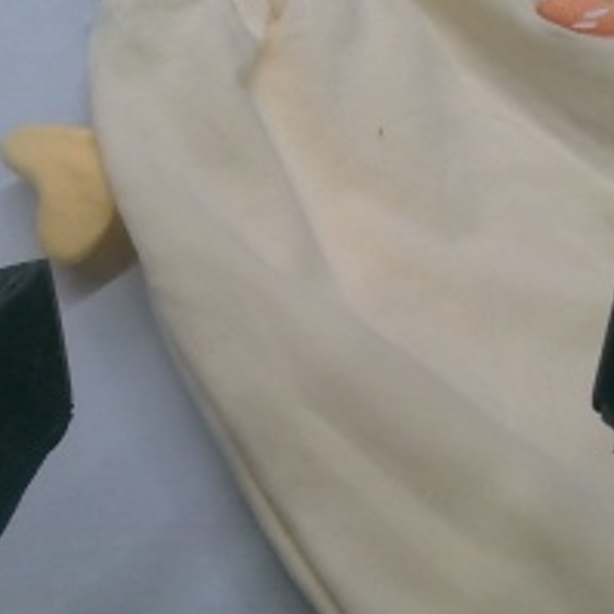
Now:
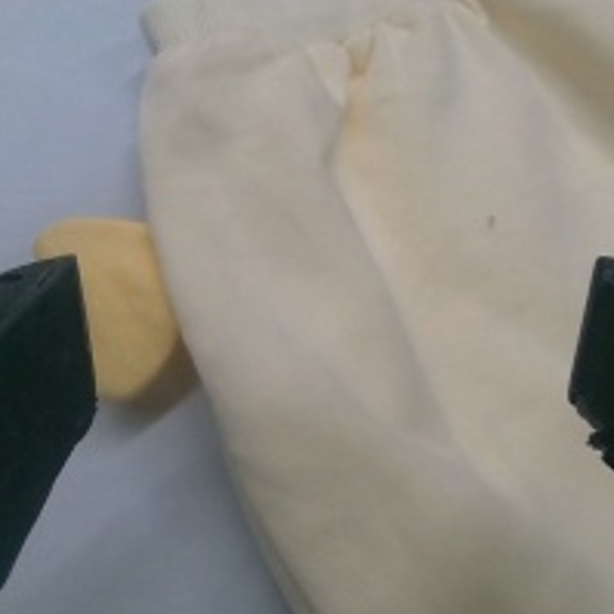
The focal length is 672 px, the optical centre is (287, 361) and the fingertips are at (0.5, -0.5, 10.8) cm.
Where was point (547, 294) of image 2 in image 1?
[426, 190]
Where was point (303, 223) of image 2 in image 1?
[222, 129]
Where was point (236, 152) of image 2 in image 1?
[167, 70]
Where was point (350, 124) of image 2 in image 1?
[268, 58]
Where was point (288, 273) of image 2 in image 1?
[208, 167]
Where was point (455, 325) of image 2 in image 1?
[348, 213]
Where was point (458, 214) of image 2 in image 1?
[353, 126]
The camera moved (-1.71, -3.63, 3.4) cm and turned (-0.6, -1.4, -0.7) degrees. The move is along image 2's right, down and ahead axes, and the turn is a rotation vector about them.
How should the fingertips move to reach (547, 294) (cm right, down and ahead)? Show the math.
In image 1: (426, 190)
Lens distortion: small
Without the rotation = (426, 190) rotated by (0.6, 1.4, 0.7) degrees = (446, 183)
Disparity in y = 183 - 294 = -111 px
Pixels from centre = 183 - 361 = -178 px
Depth = (focal length * move down - pixels from centre * move ahead) / disparity = (672 * (-3.63) - (-178) * 3.4) / (-111) = (-2439.36 - (-605.2)) / (-111) = -1834.16 / (-111) = 16.5 cm
Right of the camera = (x - centre x) * depth / focal length = (547 - 287) * 16.5 / 672 = 6.4 cm
Down from the camera = (y - centre y) * depth / focal length = (294 - 361) * 16.5 / 672 = -1.6 cm
Offset = (right, down, depth) - fingertips = (6.4, -1.6, 16.5) - (0.5, -0.5, 10.8) = (5.9, -1.1, 5.7) cm
Between the fingers? no
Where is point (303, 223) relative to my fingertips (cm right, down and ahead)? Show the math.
In image 1: (222, 129)
Lens distortion: small
Without the rotation = (222, 129) rotated by (0.6, 1.4, 0.7) degrees = (241, 121)
Disparity in y = 121 - 223 = -102 px
Pixels from centre = 121 - 361 = -240 px
Depth = (focal length * move down - pixels from centre * move ahead) / disparity = (672 * (-3.63) - (-240) * 3.4) / (-102) = (-2439.36 - (-816)) / (-102) = -1623.36 / (-102) = 15.9 cm
Right of the camera = (x - centre x) * depth / focal length = (303 - 287) * 15.9 / 672 = 0.4 cm
Down from the camera = (y - centre y) * depth / focal length = (223 - 361) * 15.9 / 672 = -3.3 cm
Offset = (right, down, depth) - fingertips = (0.4, -3.3, 15.9) - (0.5, -0.5, 10.8) = (-0.1, -2.8, 5.1) cm
Between the fingers? no
